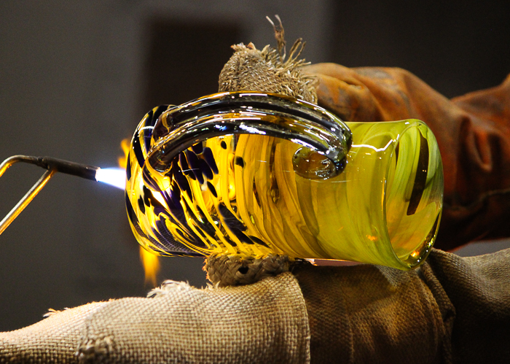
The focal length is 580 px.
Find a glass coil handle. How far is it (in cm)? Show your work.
Position in the image: (250, 122)
Edges: (153, 130), (351, 133)
Span in pixels = √((351 - 153)² + (133 - 130)²) = 198 px
Actual span ≈ 10.2 cm
Depth = focal length · actual span / span in pixels = 580 · 10.2 / 198 = 29.9 cm
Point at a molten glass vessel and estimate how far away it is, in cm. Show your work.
Position in the image: (283, 182)
Edges: (126, 168), (441, 195)
Span in pixels = √((441 - 126)² + (195 - 168)²) = 316 px
Actual span ≈ 17.4 cm
Depth = focal length · actual span / span in pixels = 580 · 17.4 / 316 = 31.9 cm
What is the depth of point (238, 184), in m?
0.33
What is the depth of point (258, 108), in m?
0.30
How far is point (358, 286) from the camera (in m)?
0.34
